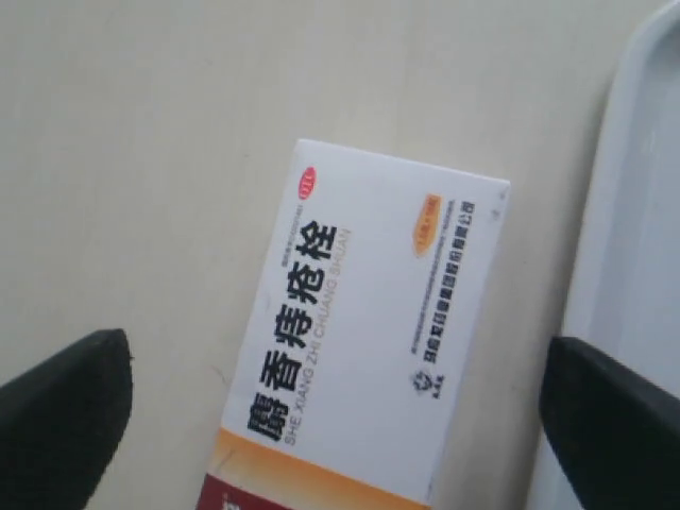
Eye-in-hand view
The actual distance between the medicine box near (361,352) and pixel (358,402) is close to 0.012 m.
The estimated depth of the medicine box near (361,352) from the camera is 0.129 m.
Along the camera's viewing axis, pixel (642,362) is 0.147 m out.
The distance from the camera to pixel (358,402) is 0.129 m.
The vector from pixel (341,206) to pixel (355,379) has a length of 0.043 m.
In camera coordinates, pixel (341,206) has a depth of 0.133 m.
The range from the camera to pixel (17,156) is 0.206 m.
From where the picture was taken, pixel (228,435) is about 0.134 m away.
